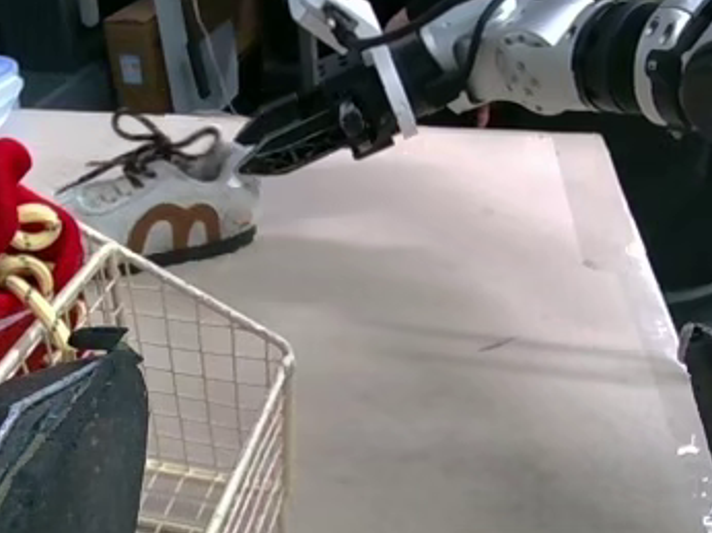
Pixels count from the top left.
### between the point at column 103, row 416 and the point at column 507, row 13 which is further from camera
The point at column 507, row 13.

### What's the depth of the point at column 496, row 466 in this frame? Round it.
~39cm.

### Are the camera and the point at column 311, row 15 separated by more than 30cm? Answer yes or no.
Yes.

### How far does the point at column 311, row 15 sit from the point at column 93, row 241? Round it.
~24cm.

